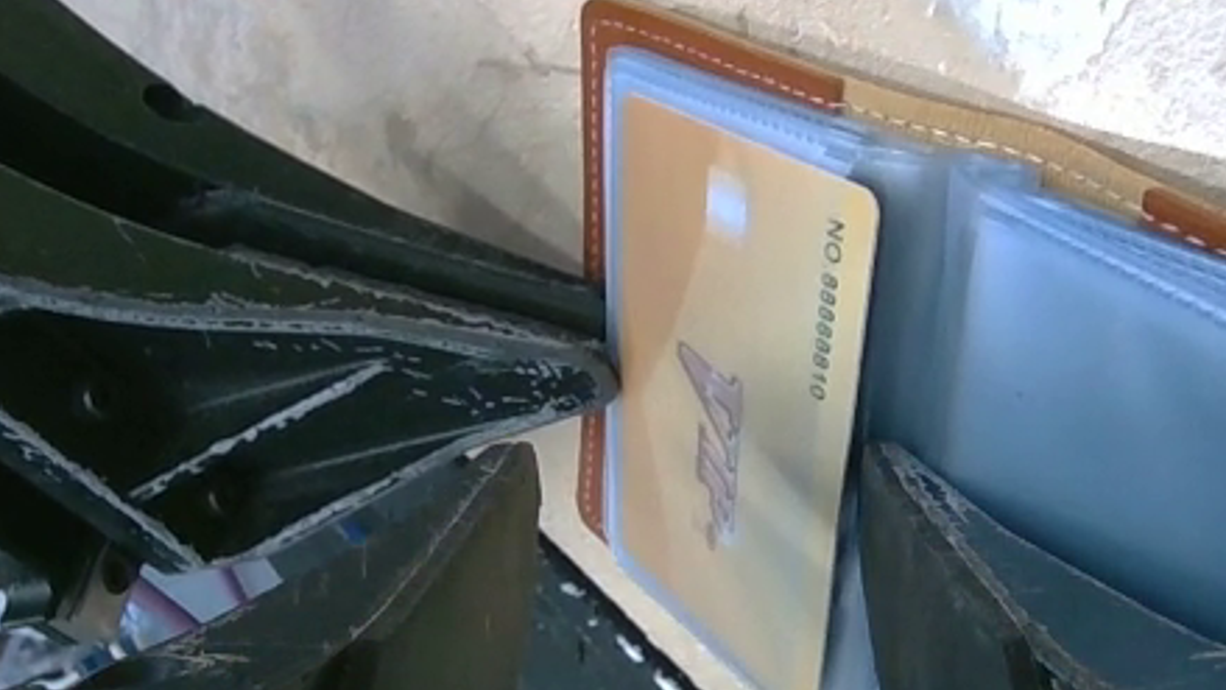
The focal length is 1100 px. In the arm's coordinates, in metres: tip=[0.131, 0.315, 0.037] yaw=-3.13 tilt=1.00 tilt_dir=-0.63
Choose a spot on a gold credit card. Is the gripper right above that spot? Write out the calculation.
Gold credit card: at (744, 244)
Going straight down, the gripper lands at: (765, 443)
Error right in the picture ≈ -0.003 m
Error up in the picture ≈ 0.029 m
Picture right, in the arm's axes = (cos(yaw), sin(yaw)) = (cos(-3.13), sin(-3.13)) = (-1.000, -0.012)
Picture up, in the arm's axes = (-sin(yaw), cos(yaw)) = (0.012, -1.000)
Move = error right * picture right + error up * picture up = -0.003 * (-1.000, -0.012) + 0.029 * (0.012, -1.000) = (0.003, -0.029) m
Goal = tip + move = (0.131, 0.315) + (0.003, -0.029) = (0.134, 0.286) m
Distance to move = sqrt(0.003^2 + (-0.029)^2) = 0.029 m
Lined up (within 0.02 m)? 0.029 >= 0.02, so no
